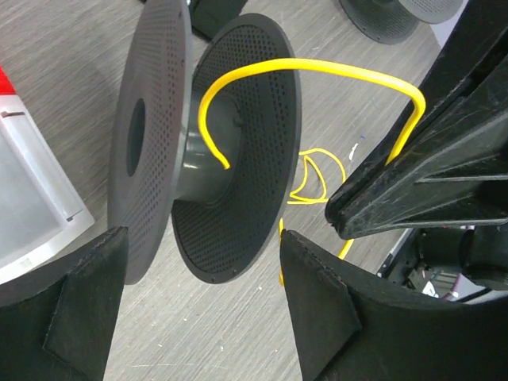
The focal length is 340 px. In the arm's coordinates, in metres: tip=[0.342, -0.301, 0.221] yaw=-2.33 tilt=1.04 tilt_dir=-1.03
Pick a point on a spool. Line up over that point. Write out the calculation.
Spool: pixel (224, 204)
Spot straight below the gripper: (119, 232)
Gap right in the picture ≈ 0.042 m
Gap up in the picture ≈ 0.018 m
Picture right, in the arm's axes = (cos(yaw), sin(yaw)) = (cos(-2.33), sin(-2.33)) = (-0.688, -0.725)
Picture up, in the arm's axes = (-sin(yaw), cos(yaw)) = (0.725, -0.688)
Move = gap right × picture right + gap up × picture up = 0.042 × (-0.688, -0.725) + 0.018 × (0.725, -0.688) = (-0.016, -0.043) m
Goal = tip + move = (0.342, -0.301) + (-0.016, -0.043) = (0.326, -0.344) m
Distance to move = √((-0.016)² + (-0.043)²) = 0.046 m
Lined up already (within 0.02 m)? 0.046 ≥ 0.02, so no
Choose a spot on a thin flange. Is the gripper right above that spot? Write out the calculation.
Thin flange: pixel (224, 232)
Spot straight below the gripper: (119, 232)
Gap right in the picture ≈ 0.041 m
Gap up in the picture ≈ 0.000 m
Picture right, in the arm's axes = (cos(yaw), sin(yaw)) = (cos(-2.33), sin(-2.33)) = (-0.688, -0.725)
Picture up, in the arm's axes = (-sin(yaw), cos(yaw)) = (0.725, -0.688)
Move = gap right × picture right + gap up × picture up = 0.041 × (-0.688, -0.725) + 0.000 × (0.725, -0.688) = (-0.028, -0.030) m
Goal = tip + move = (0.342, -0.301) + (-0.028, -0.030) = (0.314, -0.331) m
Distance to move = √((-0.028)² + (-0.030)²) = 0.041 m
Lined up (within 0.02 m)? 0.041 ≥ 0.02, so no
